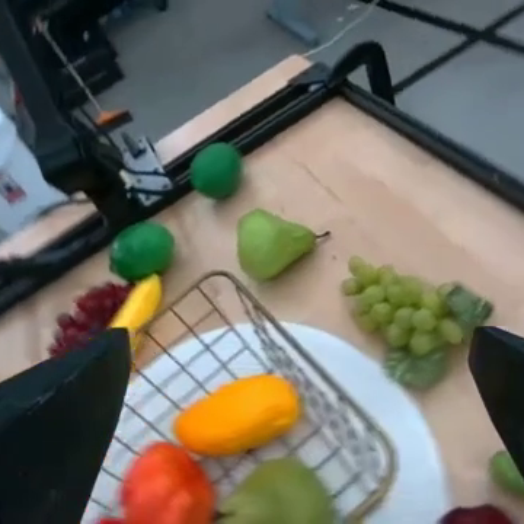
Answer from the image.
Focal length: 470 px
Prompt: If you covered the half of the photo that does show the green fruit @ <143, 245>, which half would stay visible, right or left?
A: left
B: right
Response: B

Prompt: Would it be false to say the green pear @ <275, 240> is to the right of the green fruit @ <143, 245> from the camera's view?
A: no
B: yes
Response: A

